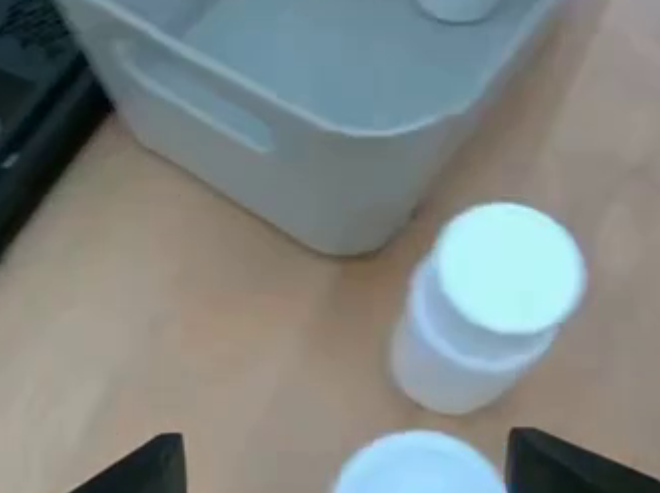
Edge to edge, how wide is the round cap seen at (510, 261)?
1: 0.02 m
2: 0.08 m
3: 0.03 m
4: 0.05 m
Answer: 3
Estimate how far from the lens the round cap seen at (510, 261) is.
1: 0.22 m
2: 0.15 m
Answer: 2
